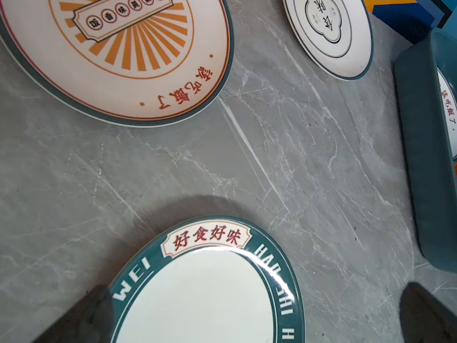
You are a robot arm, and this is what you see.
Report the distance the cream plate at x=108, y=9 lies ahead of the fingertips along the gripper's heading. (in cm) Approximately 19.1 cm
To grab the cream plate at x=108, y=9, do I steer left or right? Left
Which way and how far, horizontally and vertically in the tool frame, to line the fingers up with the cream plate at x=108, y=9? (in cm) Left: 12.0 cm / up: 6.3 cm
